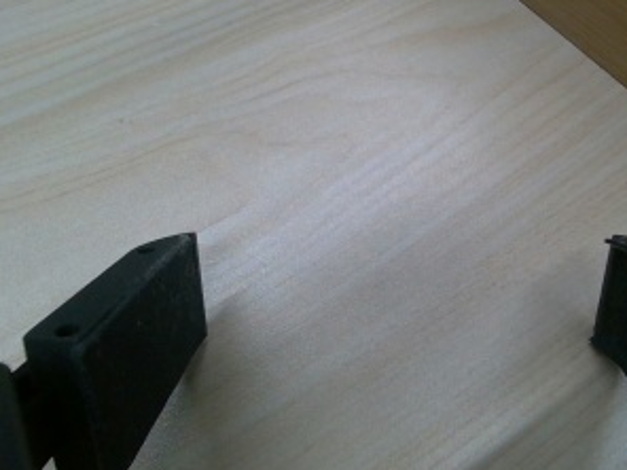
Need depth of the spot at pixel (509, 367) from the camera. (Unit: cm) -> It's roughly 10.4 centimetres from the lens.
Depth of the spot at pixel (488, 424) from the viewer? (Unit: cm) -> The depth is 9.9 centimetres.
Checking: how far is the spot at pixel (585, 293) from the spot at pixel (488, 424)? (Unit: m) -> Close to 0.043 metres.
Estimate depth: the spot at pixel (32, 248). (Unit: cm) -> Its depth is about 12.7 centimetres.
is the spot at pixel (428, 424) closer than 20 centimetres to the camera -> yes
